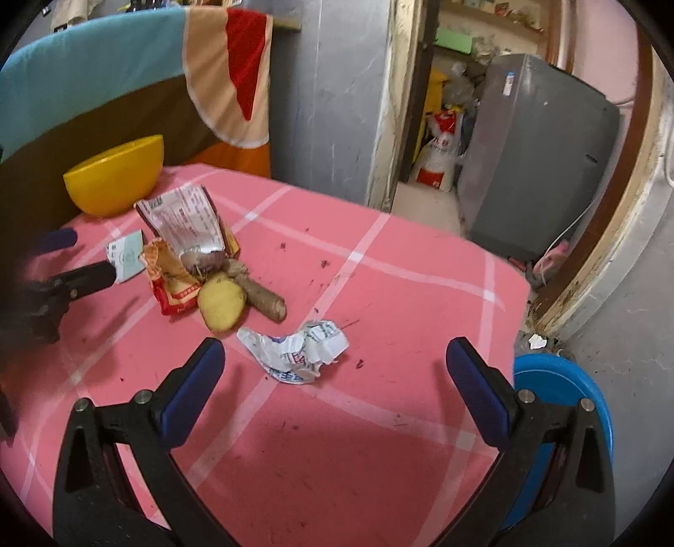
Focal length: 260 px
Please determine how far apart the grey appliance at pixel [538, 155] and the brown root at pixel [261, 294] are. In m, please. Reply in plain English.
Looks like 0.980 m.
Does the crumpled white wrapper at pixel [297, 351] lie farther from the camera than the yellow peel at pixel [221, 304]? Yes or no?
no
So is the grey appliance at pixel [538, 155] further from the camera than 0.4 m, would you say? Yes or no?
yes
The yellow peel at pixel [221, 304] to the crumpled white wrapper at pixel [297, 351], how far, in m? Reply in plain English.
Just about 0.058 m.
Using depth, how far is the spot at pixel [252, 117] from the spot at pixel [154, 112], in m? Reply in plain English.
Straight line: 0.196 m.
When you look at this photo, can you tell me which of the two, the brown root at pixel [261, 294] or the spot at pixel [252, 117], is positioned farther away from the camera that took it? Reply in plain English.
It would be the spot at pixel [252, 117].
